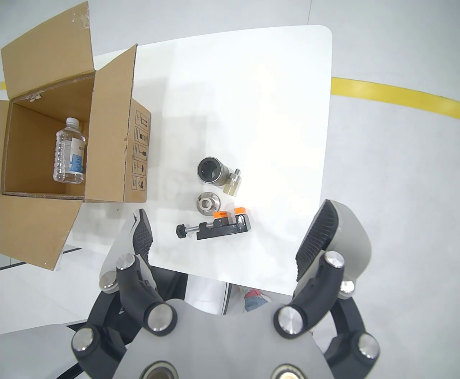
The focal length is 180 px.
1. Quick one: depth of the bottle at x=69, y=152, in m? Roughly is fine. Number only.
0.46
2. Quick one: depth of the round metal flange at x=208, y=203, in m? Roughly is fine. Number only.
0.40
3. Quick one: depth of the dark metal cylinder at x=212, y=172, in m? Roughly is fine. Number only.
0.35
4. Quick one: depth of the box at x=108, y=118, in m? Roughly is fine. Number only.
0.26
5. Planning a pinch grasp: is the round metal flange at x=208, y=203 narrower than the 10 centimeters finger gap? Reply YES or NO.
YES
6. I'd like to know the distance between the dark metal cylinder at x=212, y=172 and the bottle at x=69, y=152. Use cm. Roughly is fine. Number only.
42
